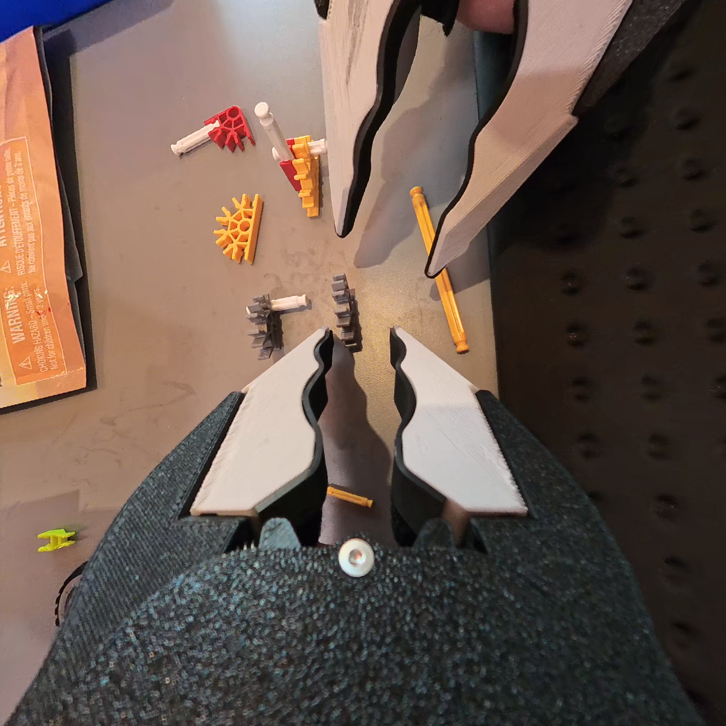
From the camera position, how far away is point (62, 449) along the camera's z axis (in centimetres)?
18.1

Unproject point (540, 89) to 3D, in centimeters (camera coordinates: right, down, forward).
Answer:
(4.9, -7.5, 8.4)

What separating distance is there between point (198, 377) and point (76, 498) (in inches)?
4.02

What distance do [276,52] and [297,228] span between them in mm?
112

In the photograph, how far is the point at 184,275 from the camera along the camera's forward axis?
0.586ft

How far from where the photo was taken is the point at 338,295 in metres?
0.139

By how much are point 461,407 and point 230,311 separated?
139 mm

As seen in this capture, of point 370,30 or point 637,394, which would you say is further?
point 637,394

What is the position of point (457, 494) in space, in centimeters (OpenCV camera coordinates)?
(2.0, 2.8, 6.5)

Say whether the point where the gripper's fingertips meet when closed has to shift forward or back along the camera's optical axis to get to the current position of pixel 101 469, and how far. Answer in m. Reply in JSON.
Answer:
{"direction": "forward", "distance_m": 0.024}

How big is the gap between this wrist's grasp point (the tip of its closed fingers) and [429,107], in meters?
0.127

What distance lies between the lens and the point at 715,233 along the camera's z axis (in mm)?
117

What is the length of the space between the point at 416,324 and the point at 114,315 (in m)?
0.180

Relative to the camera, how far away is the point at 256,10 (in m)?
0.187

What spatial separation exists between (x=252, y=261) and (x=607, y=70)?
0.156 meters

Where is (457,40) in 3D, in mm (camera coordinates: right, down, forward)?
(51, -172, 163)

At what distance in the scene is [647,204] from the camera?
122 mm

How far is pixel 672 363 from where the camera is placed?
0.115 metres

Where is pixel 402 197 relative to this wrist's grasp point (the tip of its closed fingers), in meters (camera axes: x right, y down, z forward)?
(0.021, -0.072, 0.009)

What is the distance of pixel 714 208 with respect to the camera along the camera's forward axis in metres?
0.117

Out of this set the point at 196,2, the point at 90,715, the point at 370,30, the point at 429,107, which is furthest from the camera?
the point at 196,2

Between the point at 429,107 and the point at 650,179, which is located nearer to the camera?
the point at 650,179

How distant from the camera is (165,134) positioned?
0.623 feet

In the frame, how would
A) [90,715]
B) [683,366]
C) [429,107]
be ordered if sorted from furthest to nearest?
[429,107]
[683,366]
[90,715]

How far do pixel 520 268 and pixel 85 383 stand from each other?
23.9cm

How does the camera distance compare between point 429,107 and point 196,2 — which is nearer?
point 429,107

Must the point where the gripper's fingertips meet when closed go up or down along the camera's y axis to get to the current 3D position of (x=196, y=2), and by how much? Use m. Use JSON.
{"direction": "up", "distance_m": 0.216}
